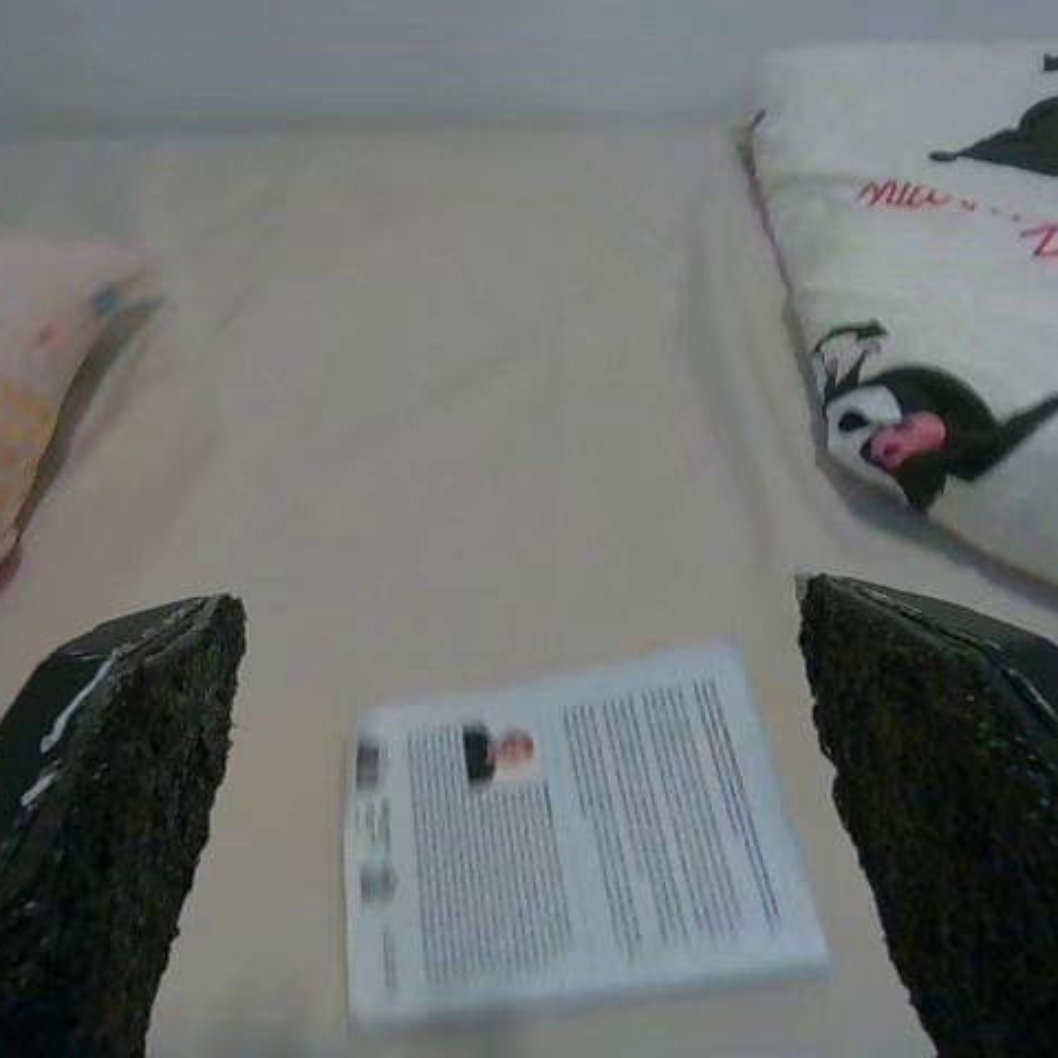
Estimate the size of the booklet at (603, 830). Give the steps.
Physical span ≈ 19.2 cm
Opposite edges: (345, 865), (778, 808)
Span in the image = √((778 - 345)² + (865 - 808)²) = 437 px
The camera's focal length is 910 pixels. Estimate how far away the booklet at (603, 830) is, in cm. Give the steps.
Distance from the camera = focal length · physical span / span in the image = 910 · 19.2 / 437 = 40.0 cm
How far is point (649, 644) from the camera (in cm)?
48.2
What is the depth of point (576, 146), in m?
0.891
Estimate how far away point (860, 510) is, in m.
0.522
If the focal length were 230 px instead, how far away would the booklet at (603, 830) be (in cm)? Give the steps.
Distance from the camera = focal length · physical span / span in the image = 230 · 19.2 / 437 = 10.1 cm
